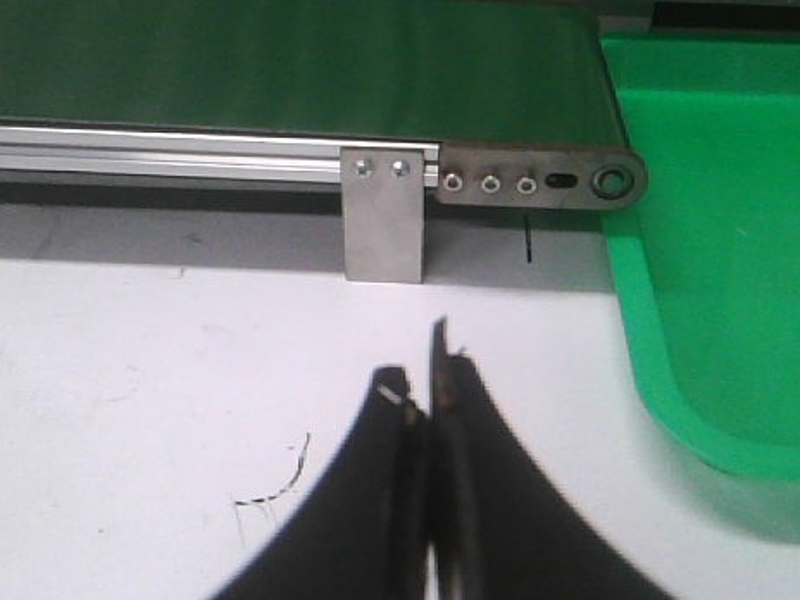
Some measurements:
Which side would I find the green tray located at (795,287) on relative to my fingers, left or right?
right

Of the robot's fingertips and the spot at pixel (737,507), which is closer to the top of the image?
the robot's fingertips

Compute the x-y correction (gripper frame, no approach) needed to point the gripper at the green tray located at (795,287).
right by 16.1 cm; down by 9.5 cm

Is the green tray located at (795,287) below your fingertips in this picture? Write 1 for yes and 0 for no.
0

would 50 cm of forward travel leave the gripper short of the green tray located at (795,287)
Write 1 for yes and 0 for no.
0

